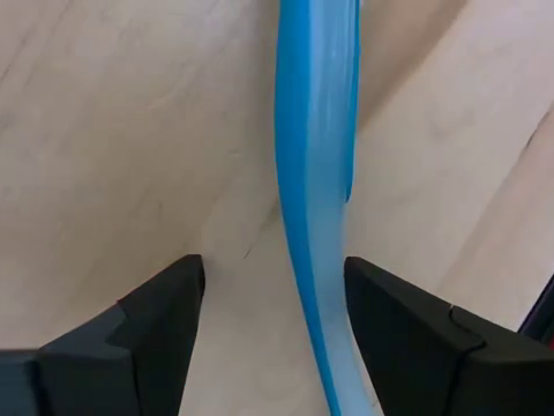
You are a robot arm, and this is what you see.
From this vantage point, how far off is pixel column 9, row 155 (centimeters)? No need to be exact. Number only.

8

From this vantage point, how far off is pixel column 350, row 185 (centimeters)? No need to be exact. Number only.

11

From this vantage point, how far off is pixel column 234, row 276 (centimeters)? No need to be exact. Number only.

10

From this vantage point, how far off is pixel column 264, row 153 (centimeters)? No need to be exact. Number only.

10

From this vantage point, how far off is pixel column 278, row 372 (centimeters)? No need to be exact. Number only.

12

